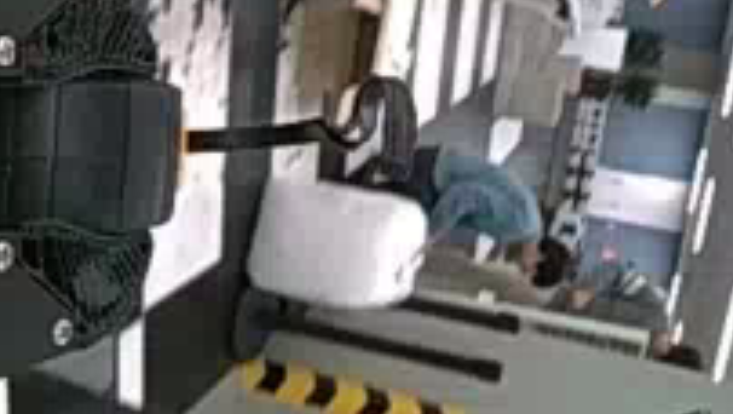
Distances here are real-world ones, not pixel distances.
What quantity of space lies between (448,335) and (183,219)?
120.9 centimetres

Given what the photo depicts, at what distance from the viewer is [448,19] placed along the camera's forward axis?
15.434 feet

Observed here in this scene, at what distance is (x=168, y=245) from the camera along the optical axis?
2184mm

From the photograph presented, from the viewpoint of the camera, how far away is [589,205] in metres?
11.828

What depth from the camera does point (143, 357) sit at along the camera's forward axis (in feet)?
7.157

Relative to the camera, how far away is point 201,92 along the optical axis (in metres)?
2.191

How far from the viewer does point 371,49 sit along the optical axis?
2948mm

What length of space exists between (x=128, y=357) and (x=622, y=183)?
10492mm

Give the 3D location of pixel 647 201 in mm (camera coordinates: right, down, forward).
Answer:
(4160, -88, 11454)

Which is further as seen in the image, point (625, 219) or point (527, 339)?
point (625, 219)

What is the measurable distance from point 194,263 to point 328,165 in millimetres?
999

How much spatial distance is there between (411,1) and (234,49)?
119.4 cm

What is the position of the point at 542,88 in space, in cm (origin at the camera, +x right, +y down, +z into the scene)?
(158.1, -106.4, 694.3)

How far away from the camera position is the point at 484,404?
8.660ft

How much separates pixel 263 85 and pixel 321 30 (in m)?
0.321

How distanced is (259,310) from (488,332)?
0.918m

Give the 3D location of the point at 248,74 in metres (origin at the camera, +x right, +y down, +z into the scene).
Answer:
(-0.361, -0.412, 2.430)

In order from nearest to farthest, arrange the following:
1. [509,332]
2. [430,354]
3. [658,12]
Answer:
[430,354], [509,332], [658,12]

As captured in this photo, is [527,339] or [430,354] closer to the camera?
[430,354]

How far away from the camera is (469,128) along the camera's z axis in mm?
5955

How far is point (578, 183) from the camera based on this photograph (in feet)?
38.456

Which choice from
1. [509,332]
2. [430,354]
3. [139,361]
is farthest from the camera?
[509,332]

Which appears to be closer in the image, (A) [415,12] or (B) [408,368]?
(B) [408,368]
